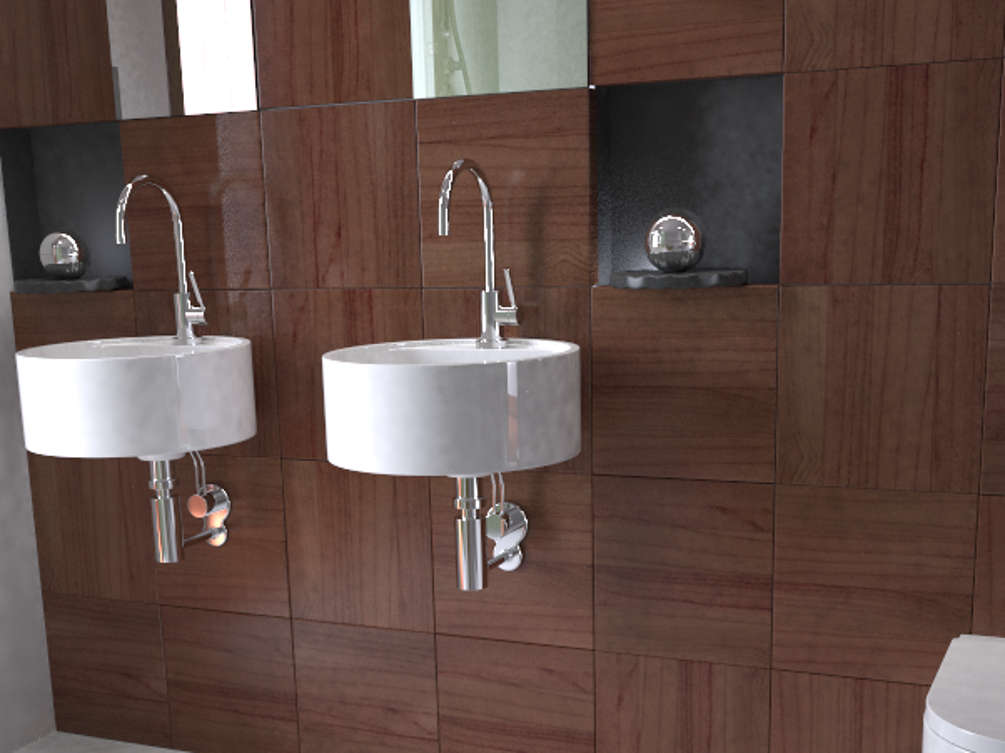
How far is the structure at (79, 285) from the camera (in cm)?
295.2
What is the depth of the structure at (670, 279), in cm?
240.6
